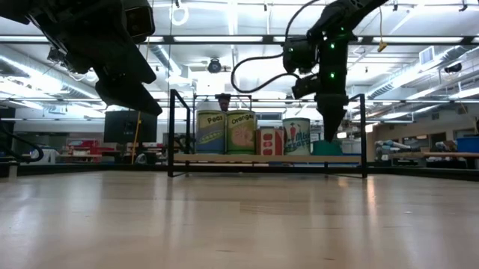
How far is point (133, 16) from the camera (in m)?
0.289
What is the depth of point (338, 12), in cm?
48.4
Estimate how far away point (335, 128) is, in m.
0.494
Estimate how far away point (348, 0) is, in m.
0.488
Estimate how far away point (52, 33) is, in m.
0.257
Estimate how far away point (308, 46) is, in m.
0.514
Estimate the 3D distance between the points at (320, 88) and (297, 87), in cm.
4.8
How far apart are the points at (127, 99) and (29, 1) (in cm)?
13.4
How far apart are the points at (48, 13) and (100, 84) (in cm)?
12.4
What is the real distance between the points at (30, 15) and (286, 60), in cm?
43.2
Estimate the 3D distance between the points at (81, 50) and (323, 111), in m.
0.409
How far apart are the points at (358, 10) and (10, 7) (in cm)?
54.6
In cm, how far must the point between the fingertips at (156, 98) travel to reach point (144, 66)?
4.5
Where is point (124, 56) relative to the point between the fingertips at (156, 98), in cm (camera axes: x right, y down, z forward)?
-1.4, -3.2, -4.3
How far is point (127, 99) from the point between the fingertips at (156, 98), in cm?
5.7
